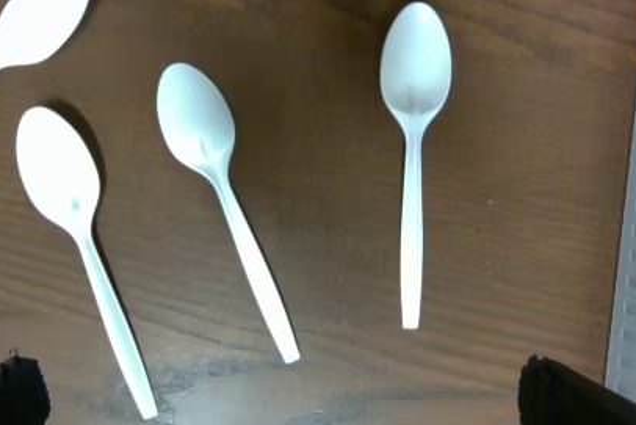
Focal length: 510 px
Operator: With the camera held level facing south, which way from centre lies the white plastic spoon at pixel (417, 58), east or west?
[a] east [b] west
Robot: b
Operator: If I pad the canvas so the white handle at pixel (113, 317) ends up centred, which side needs the extra padding, left or right?
[a] left [b] right
Robot: a
Operator: If horizontal pixel positions are counted from the image's right edge, is the white handle at pixel (113, 317)'s value smaller or larger than the gripper's?
[a] smaller [b] larger
Robot: b
